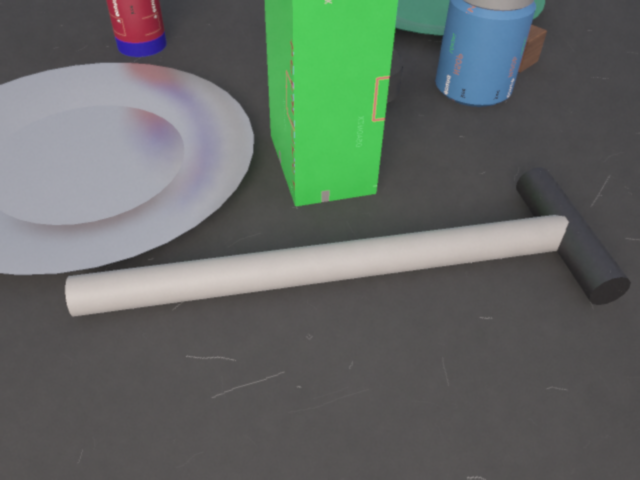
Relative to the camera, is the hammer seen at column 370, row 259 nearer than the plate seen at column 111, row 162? yes
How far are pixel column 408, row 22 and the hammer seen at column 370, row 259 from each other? 37.0 cm
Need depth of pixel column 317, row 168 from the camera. 42.2 cm
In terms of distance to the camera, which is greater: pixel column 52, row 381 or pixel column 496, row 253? pixel column 496, row 253
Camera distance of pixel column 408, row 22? 64.4 cm
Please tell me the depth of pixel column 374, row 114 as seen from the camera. 40.2 cm
